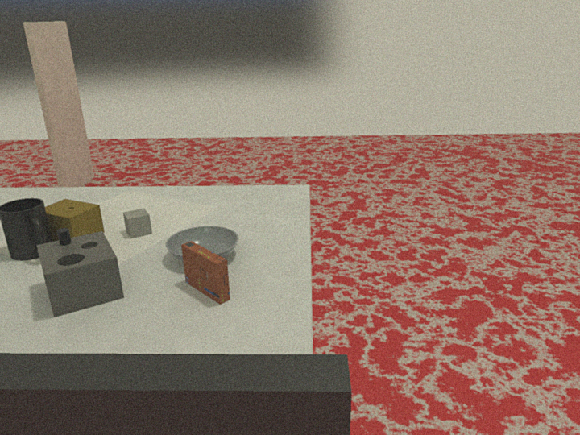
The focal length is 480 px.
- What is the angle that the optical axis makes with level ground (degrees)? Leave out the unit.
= 23
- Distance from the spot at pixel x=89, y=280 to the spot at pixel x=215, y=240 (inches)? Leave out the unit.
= 9.4
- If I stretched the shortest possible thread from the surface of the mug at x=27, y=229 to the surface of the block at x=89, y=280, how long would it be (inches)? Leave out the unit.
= 2.8
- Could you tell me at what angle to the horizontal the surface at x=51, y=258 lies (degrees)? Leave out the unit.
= 0
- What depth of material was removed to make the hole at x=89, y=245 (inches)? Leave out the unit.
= 0.3
